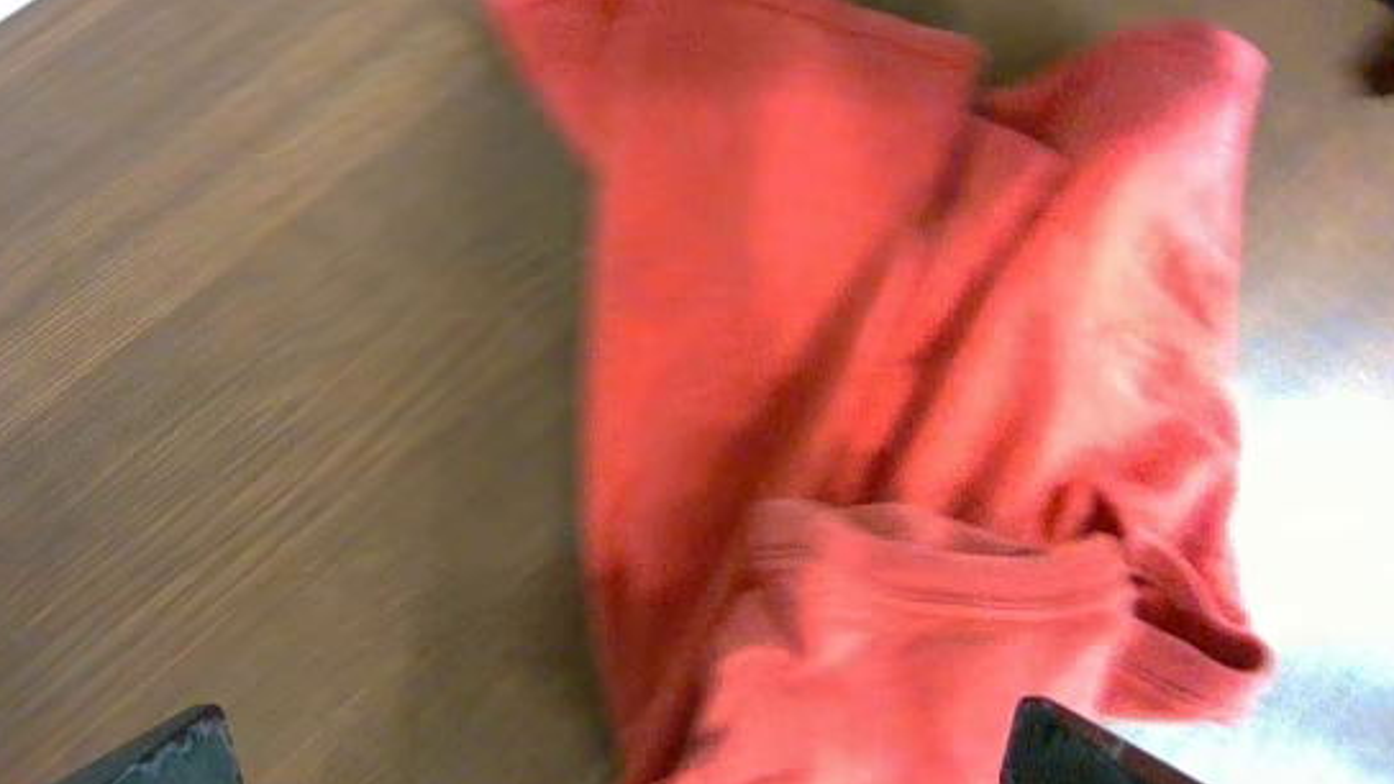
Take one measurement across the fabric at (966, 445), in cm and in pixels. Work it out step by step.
Actual size ≈ 25.0 cm
Endpoints: (586, 451), (1237, 442)
Apparent size = sqrt((1237 - 586)^2 + (451 - 442)^2) = 651 px
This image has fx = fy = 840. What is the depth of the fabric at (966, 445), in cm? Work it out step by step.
Distance from the camera = focal length * actual size / apparent size = 840 * 25.0 / 651 = 32.3 cm
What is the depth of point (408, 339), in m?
0.319
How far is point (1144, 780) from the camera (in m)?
0.072
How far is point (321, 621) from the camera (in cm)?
29.6
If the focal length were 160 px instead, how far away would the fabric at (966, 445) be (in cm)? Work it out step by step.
Distance from the camera = focal length * actual size / apparent size = 160 * 25.0 / 651 = 6.1 cm
